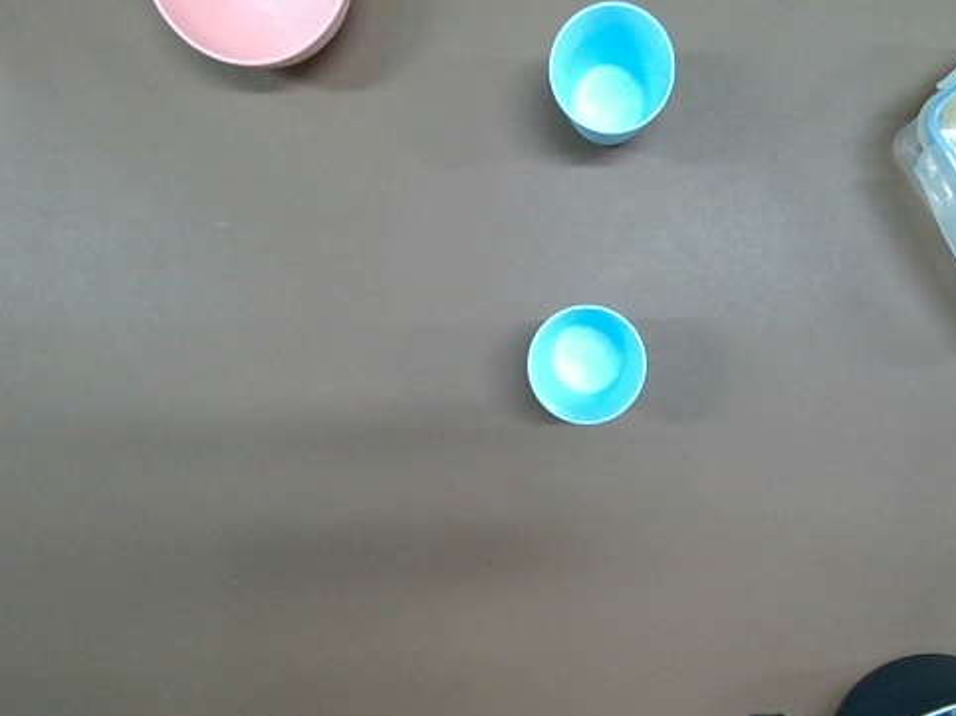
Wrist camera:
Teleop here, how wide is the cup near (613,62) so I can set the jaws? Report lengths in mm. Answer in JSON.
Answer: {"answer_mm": 82}
